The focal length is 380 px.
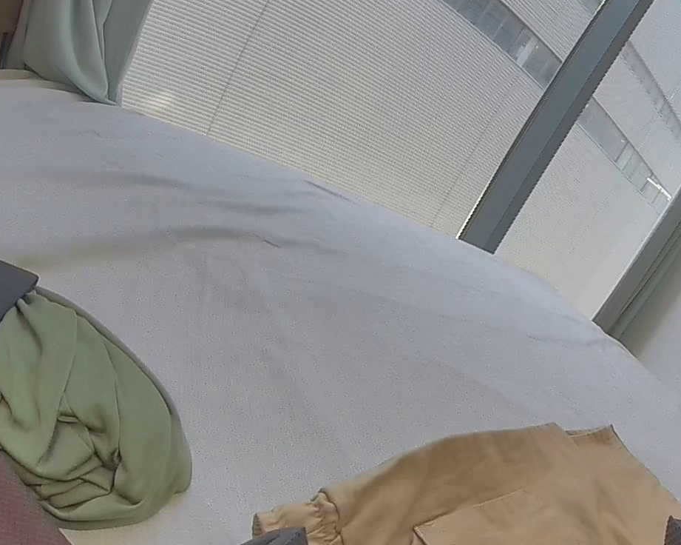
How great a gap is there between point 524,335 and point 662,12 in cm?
170.6

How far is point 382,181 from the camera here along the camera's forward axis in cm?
132.4

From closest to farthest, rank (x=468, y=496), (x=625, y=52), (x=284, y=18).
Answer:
(x=468, y=496)
(x=284, y=18)
(x=625, y=52)

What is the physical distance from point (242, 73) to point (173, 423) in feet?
3.491

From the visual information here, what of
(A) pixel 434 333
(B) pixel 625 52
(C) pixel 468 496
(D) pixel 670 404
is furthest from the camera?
(B) pixel 625 52

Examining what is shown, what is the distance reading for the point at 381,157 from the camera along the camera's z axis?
1281 mm

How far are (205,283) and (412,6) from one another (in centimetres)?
110.6

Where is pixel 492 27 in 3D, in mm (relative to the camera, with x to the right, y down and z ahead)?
(440, -848, 1142)

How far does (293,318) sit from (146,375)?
0.608 feet

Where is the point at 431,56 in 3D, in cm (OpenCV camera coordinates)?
(24.5, -69.6, 115.7)

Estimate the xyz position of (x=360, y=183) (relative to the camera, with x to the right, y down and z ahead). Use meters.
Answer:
(0.058, -0.295, 1.304)

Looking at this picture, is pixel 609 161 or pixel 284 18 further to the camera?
pixel 609 161

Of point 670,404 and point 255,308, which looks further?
point 670,404

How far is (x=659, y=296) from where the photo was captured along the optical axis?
1532 millimetres

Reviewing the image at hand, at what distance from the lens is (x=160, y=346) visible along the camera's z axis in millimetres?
279

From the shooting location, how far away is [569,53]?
48.44 inches

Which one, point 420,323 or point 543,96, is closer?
point 420,323

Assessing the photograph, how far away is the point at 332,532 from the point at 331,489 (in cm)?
1.8

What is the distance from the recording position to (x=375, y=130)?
4.054 feet

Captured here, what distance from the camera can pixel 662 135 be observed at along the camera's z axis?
141.6cm

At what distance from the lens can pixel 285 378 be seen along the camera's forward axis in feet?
0.990

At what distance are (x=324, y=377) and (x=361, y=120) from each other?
1050 mm

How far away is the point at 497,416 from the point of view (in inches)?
14.32
